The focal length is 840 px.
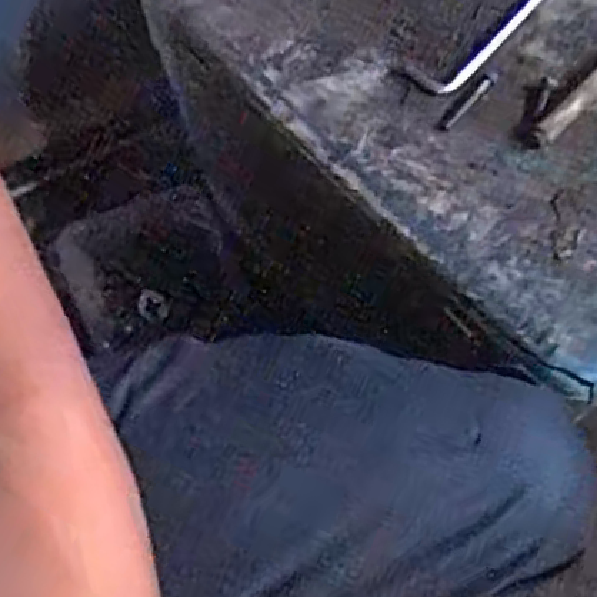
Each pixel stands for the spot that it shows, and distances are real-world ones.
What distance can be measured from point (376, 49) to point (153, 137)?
186 millimetres

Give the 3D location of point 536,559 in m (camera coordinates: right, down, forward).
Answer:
(0.229, 0.252, 0.794)

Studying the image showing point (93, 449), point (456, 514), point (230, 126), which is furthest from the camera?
point (456, 514)

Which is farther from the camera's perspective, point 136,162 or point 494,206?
point 136,162

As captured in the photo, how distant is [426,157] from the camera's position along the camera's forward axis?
0.60 metres

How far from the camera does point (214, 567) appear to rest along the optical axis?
2.649ft

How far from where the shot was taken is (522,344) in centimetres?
54.2

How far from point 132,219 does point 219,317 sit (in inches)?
4.13

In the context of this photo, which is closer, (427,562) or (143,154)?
(143,154)

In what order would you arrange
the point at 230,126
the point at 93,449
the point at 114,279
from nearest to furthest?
1. the point at 93,449
2. the point at 230,126
3. the point at 114,279

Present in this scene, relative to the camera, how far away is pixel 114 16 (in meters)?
0.65

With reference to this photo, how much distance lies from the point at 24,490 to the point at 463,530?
1.796 ft

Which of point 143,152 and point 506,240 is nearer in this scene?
point 506,240

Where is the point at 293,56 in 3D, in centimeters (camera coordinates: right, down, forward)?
(-0.3, -18.6, 64.9)

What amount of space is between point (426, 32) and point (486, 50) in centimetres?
6.9

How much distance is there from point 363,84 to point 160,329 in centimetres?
26.9

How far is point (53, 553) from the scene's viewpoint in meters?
0.35

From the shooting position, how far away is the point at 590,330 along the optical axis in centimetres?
53.6

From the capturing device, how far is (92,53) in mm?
657

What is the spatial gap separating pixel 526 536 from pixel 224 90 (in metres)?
0.49

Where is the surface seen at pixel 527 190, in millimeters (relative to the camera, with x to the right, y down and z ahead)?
(162, -77, 586)

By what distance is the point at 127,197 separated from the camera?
0.68m

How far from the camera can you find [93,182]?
2.256 feet
